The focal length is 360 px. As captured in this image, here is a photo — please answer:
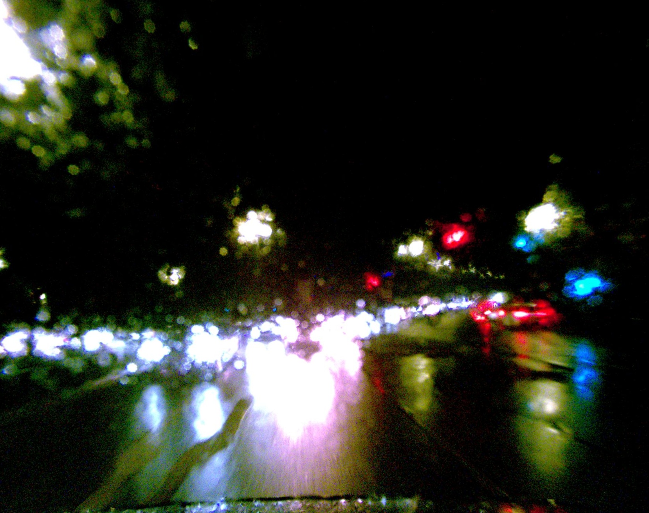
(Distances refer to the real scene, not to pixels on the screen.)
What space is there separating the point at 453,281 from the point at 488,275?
246 ft

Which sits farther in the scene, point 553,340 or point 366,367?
point 553,340

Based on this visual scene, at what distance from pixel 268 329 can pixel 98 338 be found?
16.3 m

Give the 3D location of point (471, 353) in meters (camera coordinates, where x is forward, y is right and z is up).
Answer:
(12.35, 5.07, -3.35)

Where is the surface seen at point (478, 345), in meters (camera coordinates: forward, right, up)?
(12.06, 5.18, -2.98)

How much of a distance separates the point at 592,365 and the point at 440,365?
12.7ft

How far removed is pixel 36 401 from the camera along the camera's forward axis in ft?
20.2

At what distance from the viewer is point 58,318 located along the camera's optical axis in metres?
69.1

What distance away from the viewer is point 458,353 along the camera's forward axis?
12054 millimetres

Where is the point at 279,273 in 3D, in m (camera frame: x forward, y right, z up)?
(64.65, -8.24, -3.01)

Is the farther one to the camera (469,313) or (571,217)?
(571,217)

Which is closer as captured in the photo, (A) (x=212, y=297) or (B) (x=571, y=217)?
(B) (x=571, y=217)

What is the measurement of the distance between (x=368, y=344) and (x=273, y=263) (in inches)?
2388

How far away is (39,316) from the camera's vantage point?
65.8 meters

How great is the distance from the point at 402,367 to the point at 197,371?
5.85 meters

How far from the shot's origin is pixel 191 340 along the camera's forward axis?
8.65 m

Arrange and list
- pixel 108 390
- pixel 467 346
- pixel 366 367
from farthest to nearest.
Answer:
pixel 467 346, pixel 366 367, pixel 108 390

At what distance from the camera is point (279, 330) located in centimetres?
2198

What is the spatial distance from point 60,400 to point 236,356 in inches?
231

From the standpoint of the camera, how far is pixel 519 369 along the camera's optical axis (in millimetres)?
9467

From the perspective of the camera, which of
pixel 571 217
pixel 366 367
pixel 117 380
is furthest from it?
pixel 571 217

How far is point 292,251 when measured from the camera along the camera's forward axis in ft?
257

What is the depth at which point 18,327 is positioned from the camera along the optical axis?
58.9 metres
